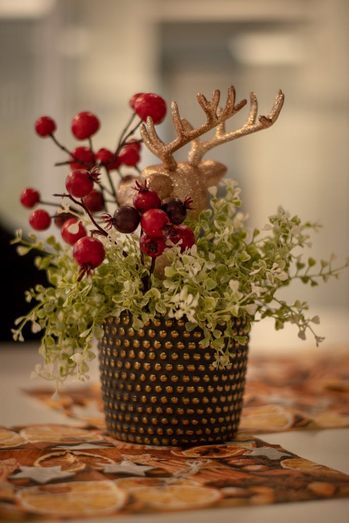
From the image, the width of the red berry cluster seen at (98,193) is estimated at 113 millimetres.
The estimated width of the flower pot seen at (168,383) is 100 millimetres.
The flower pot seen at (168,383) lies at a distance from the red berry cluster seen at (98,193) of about 152 millimetres.
